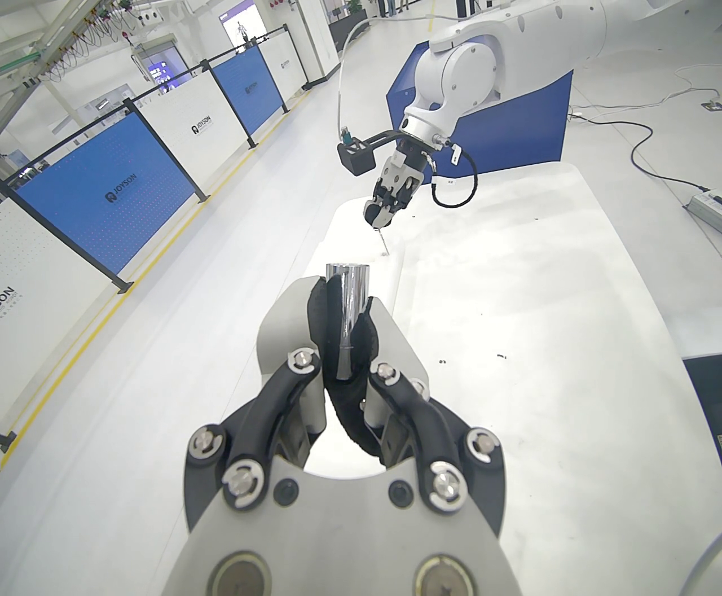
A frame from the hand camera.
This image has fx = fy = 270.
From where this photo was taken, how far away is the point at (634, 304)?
Approximately 0.35 m.

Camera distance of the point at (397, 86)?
Approximately 0.71 m.

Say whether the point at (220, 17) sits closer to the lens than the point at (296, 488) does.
Nope.

